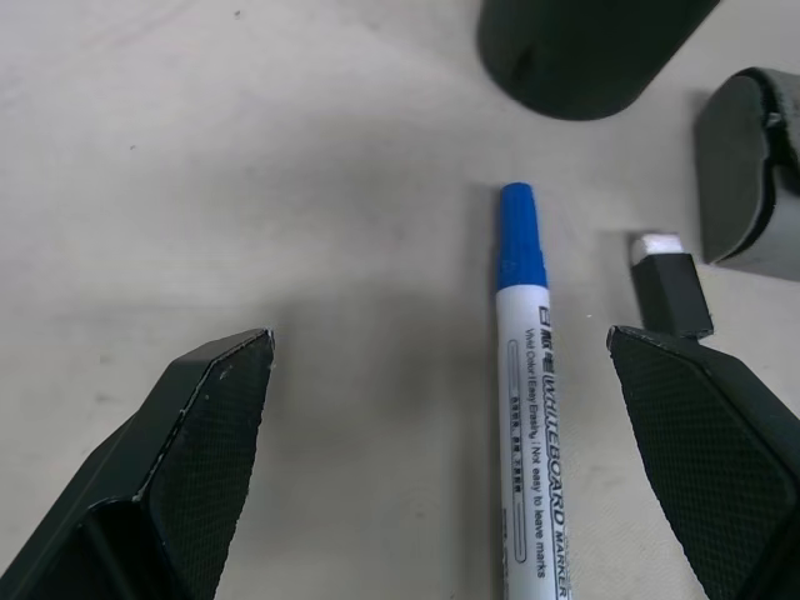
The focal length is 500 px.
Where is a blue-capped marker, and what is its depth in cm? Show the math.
Position in the image: (534, 524)
Edge pixels: (499, 393), (554, 390)
Size in pixels = √((554 - 499)² + (393 - 390)²) = 55 px
Physical size ≈ 1.3 cm
Depth = focal length × physical size / size in pixels = 500 × 1.3 / 55 = 11.8 cm
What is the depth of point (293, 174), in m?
0.15
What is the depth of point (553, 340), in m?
0.14
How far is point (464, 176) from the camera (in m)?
0.15
